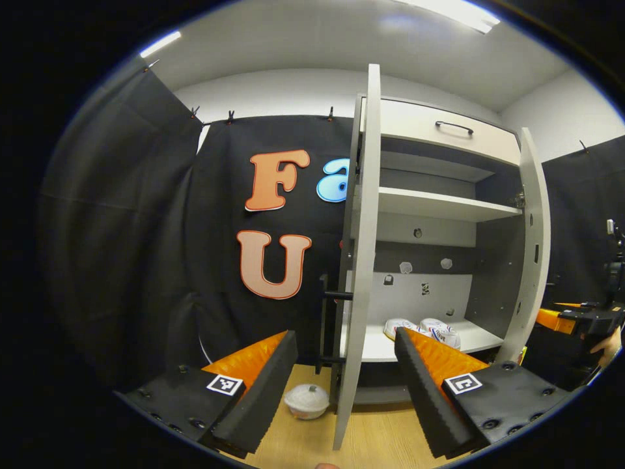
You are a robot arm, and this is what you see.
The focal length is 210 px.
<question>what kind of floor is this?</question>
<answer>a light wood-look floor</answer>
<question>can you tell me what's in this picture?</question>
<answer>a fisheye view of an open cabinet with a few white items inside, next to black curtains with big colorful letters on them, with black and orange gripper fingers in front.</answer>
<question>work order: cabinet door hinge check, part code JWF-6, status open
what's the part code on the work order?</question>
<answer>JWF-6</answer>
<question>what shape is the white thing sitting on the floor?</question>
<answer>it's rounded, like a covered bowl.</answer>
<question>From the camera, how far is pixel (419,260) (inches)? Round it.</question>
<answer>The camera sees pixel (419,260) at a depth of 25 in.</answer>
<question>what depth is pixel (435,195) at
Report lengths in inches. Round it.</question>
<answer>Seen from the camera, pixel (435,195) lies at a depth of 17 in.</answer>
<question>Depth order question: does pixel (329,182) come after the bottom shelf at (476,337) going away from the camera?</question>
<answer>Yep</answer>
<question>Compute the depth of pixel (229,349) in camera coordinates. Report lengths in inches. Round it.</question>
<answer>In camera coordinates, pixel (229,349) has a depth of 30 in.</answer>
